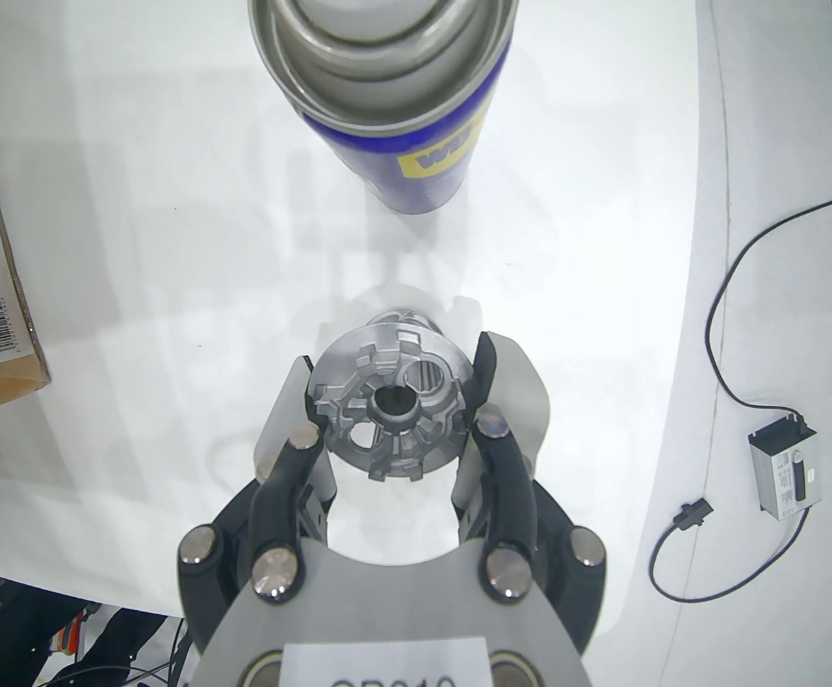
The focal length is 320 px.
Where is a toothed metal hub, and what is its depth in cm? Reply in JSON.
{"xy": [389, 410], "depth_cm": 10.2}
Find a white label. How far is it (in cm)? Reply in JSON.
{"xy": [383, 663], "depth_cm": 4.5}
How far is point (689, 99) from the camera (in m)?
0.11
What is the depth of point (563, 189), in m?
0.12
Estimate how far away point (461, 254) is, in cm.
13.7
